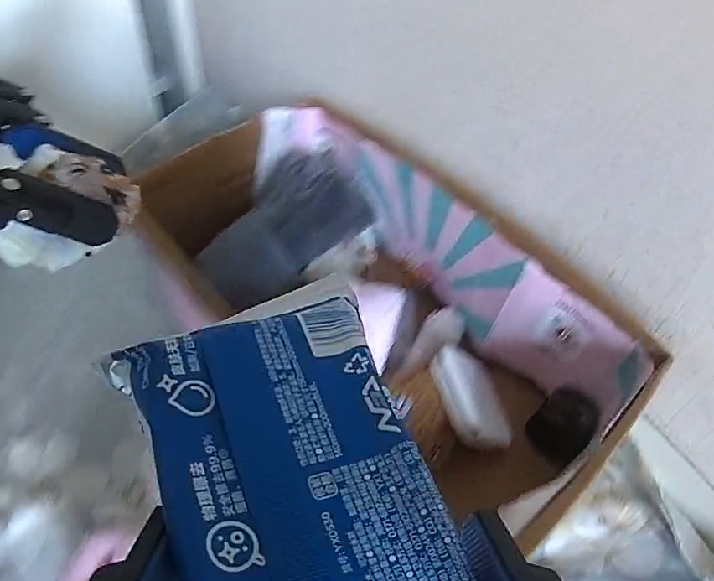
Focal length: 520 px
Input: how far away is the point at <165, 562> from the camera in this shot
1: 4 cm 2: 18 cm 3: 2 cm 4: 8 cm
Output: 4
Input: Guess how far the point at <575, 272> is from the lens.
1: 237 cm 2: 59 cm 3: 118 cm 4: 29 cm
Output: 4
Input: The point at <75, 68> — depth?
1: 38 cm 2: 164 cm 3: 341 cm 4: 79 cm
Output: 1
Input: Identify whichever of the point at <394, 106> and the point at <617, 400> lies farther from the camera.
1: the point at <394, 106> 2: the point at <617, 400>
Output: 1
